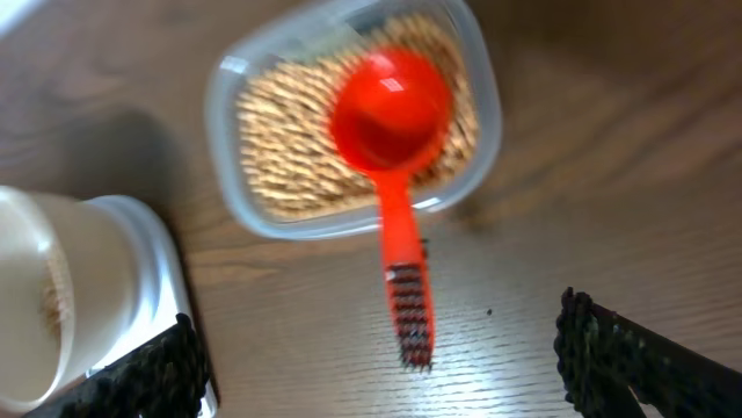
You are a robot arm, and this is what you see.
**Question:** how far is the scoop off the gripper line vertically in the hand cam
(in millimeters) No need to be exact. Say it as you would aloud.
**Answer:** up by thirty millimetres

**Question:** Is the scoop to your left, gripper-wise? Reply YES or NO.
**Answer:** NO

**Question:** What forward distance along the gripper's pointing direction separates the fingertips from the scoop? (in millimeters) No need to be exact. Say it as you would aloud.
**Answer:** one hundred twenty-eight millimetres

